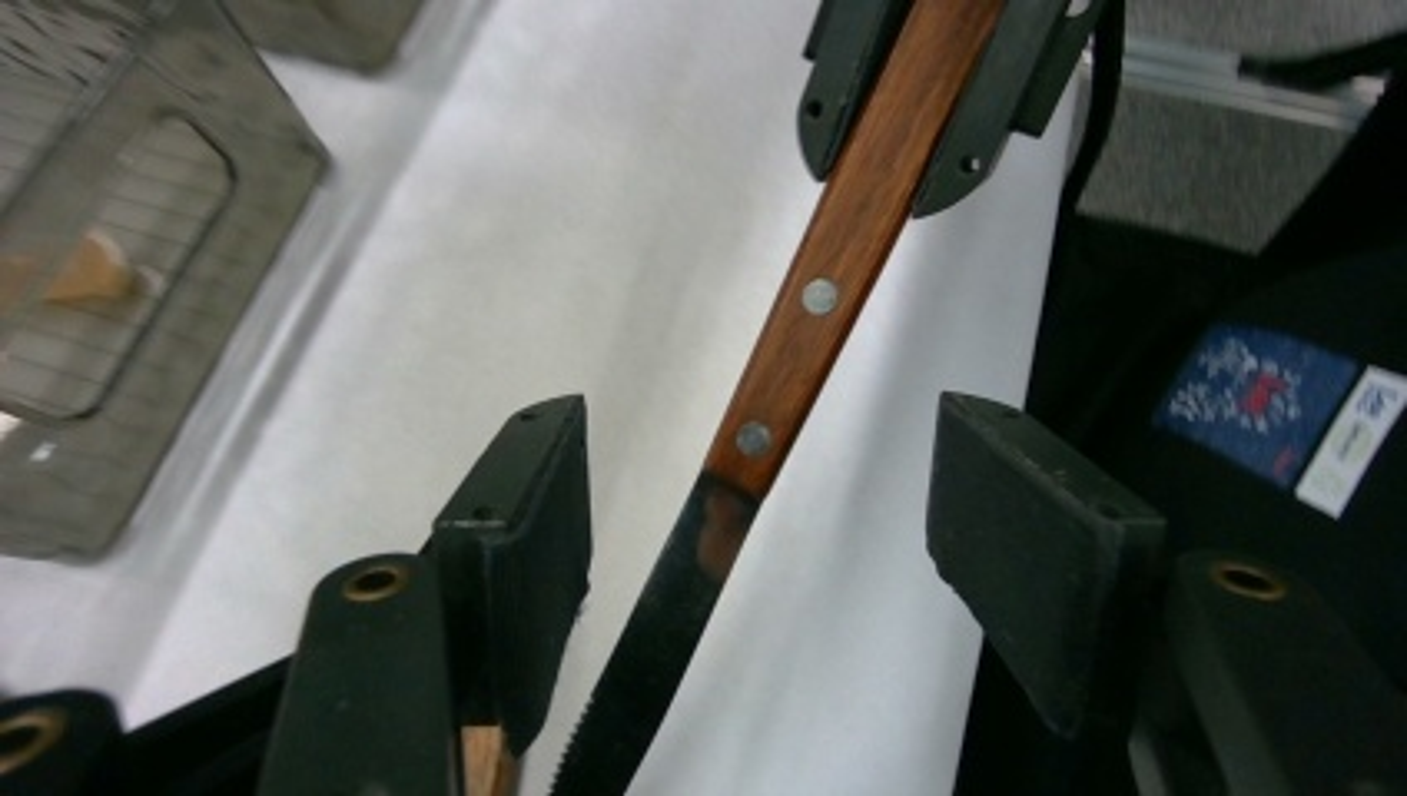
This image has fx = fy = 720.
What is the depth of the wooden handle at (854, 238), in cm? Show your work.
Actual size: about 1.1 cm
Endpoints: (811, 218), (886, 253)
Size in the image = sqrt((886 - 811)^2 + (253 - 218)^2) = 83 px
Distance from the camera = focal length * actual size / size in the image = 720 * 1.1 / 83 = 9.5 cm
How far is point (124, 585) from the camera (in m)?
0.201
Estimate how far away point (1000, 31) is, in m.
0.091
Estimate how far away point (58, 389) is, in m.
0.174
